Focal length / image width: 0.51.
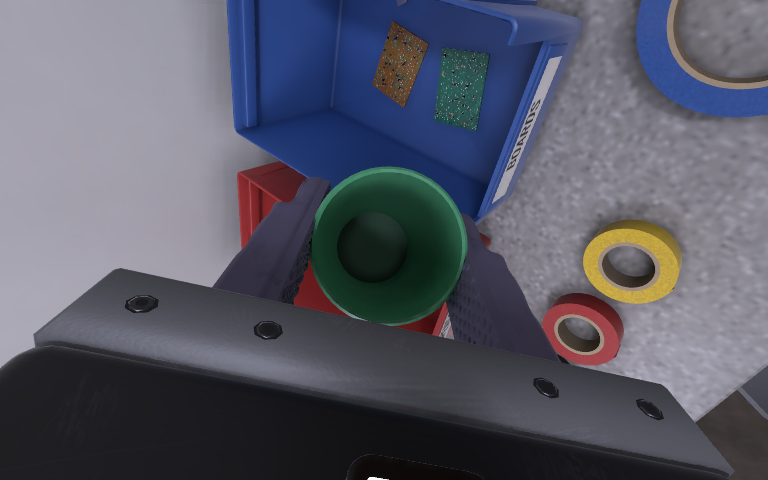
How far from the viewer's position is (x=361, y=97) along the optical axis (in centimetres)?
41.7

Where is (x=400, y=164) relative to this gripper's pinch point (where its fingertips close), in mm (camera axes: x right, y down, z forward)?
(15, -60, 184)

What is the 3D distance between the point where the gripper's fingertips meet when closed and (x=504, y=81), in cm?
20.1

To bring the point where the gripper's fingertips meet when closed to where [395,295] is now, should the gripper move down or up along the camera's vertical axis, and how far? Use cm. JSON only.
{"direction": "down", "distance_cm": 3.5}

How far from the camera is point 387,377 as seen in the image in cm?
6.5

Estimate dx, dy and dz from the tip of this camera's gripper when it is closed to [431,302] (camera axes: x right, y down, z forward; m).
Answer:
(0.017, 0.033, -0.038)

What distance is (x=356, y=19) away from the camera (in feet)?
1.259

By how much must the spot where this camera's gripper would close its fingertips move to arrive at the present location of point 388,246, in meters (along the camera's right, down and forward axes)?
(0.002, 0.013, 0.040)

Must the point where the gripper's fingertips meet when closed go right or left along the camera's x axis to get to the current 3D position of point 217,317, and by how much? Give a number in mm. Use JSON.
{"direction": "left", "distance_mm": 29}

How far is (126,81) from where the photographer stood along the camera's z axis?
0.321 meters

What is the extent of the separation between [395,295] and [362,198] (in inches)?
1.84

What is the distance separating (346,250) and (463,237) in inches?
3.67

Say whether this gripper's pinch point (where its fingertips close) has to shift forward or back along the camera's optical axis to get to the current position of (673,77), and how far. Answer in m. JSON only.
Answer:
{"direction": "forward", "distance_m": 0.050}

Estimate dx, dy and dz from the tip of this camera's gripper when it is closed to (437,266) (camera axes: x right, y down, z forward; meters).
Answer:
(0.022, 0.021, -0.017)

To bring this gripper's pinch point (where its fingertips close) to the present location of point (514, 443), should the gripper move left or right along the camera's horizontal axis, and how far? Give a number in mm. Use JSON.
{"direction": "right", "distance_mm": 19}

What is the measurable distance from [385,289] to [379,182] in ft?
0.212

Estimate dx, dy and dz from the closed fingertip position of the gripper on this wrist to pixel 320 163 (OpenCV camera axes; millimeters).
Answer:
(-56, -57, 162)

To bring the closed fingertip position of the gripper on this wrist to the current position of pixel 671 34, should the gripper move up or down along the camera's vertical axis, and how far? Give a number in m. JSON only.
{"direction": "up", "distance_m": 0.108}

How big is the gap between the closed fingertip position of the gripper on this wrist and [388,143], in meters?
0.232

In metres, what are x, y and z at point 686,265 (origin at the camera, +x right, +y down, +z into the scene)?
(0.221, 0.019, 0.292)
